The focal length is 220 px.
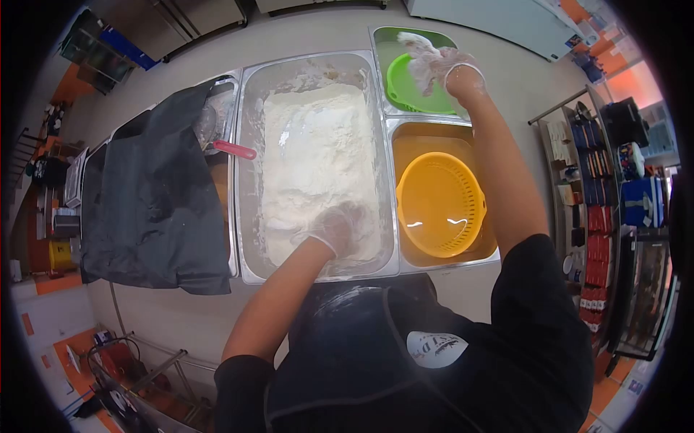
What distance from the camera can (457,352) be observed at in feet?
0.606

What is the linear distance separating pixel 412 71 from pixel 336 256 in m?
0.399

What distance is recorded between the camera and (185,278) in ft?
1.367

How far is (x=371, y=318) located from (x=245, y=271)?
281 mm

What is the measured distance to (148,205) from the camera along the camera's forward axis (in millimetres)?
407

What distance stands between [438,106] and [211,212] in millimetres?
586

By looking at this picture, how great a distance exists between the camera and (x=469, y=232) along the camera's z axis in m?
0.470

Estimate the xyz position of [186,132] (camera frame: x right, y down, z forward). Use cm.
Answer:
(-34.7, -20.0, 36.1)

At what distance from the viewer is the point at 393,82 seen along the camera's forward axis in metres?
0.459

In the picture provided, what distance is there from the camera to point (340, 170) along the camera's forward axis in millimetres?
540

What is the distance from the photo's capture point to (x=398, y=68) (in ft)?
1.480

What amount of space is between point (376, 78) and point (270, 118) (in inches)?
12.24

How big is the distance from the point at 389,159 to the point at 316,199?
0.197 metres

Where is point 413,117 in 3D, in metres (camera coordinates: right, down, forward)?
(0.143, -0.232, 0.430)

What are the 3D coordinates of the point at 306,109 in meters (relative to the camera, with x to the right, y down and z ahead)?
(-0.113, -0.323, 0.563)

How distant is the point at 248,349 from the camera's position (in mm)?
265

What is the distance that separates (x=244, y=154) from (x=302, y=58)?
0.278 m

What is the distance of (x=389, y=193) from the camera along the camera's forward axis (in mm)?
421
